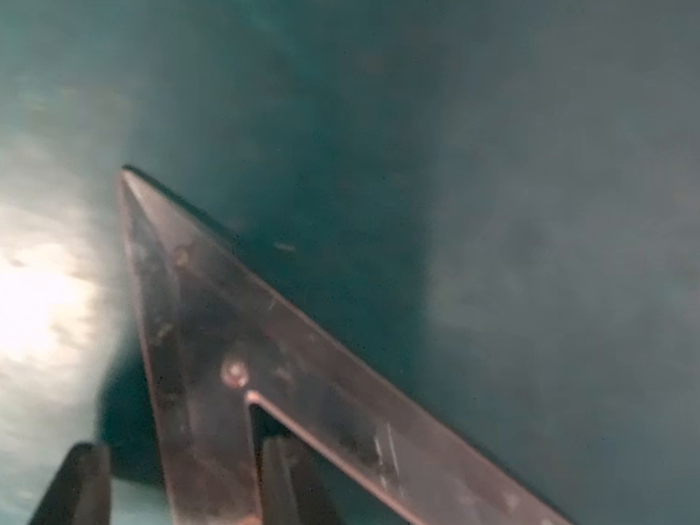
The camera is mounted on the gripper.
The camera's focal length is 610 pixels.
What's the distance from my viewpoint to the point at (526, 447)? Answer: 110 mm
From the point at (549, 171), how far is the point at (526, 447)? Answer: 40 mm
What's the depth to the point at (549, 171)? Answer: 95 mm
From this vantage point, how far off is the point at (112, 519)? Answer: 107 mm
Does the point at (224, 286) or the point at (590, 522) sit farther from the camera? Answer: the point at (590, 522)
Distance of the point at (489, 473) from the lens? Answer: 110 mm
So how far away from us is the point at (147, 387) in this picture? Answer: 98 mm
